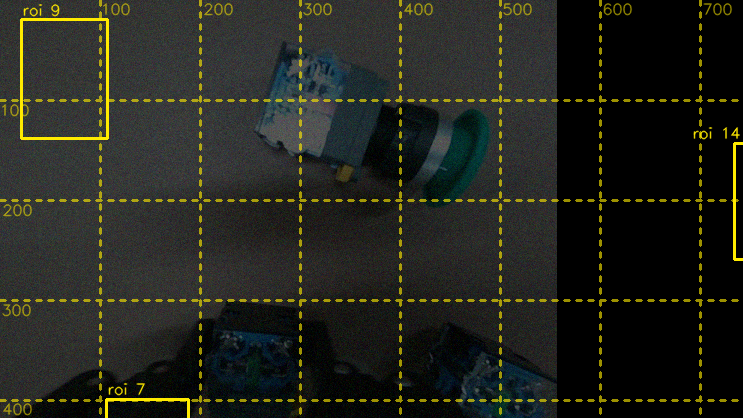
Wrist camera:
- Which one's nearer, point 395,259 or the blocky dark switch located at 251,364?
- The blocky dark switch located at 251,364
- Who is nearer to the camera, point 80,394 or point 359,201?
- Point 80,394
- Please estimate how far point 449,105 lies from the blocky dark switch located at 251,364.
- About 13.7 cm
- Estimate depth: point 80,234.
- About 14.9 cm
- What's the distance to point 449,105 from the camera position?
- About 14.7 cm
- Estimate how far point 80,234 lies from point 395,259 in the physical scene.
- About 14.2 cm
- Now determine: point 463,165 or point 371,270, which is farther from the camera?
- Point 371,270
